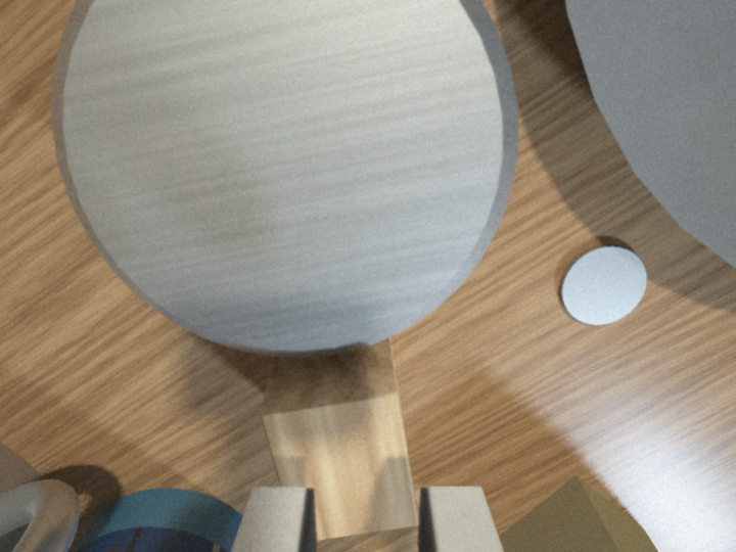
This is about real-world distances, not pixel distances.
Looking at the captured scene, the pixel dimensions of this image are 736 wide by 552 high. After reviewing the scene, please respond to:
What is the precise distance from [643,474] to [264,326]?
0.14 m

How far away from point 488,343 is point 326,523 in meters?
0.06

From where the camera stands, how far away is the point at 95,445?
155 millimetres

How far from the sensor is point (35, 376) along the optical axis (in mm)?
146

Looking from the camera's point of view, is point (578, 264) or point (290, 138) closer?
point (290, 138)

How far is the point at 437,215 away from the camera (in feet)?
0.32

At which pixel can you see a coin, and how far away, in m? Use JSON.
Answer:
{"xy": [603, 284], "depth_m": 0.139}

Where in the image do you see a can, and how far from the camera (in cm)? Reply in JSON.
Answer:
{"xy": [286, 159], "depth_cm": 9.2}

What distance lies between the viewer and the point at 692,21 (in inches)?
4.30

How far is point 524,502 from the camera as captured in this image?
168 mm

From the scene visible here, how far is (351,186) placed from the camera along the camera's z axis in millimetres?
94

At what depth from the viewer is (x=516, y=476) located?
0.16 meters

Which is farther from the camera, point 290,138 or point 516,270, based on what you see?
point 516,270

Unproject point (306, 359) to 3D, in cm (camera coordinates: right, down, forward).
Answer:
(-1.5, 2.0, 12.2)

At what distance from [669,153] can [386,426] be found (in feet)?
0.27

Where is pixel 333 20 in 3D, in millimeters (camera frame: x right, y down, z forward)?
(-6, -41, 84)

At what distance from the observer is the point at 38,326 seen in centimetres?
14.1

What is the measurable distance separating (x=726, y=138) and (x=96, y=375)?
6.68 inches

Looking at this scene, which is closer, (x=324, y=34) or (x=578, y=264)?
(x=324, y=34)

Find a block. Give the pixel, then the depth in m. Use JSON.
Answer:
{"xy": [342, 439], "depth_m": 0.107}
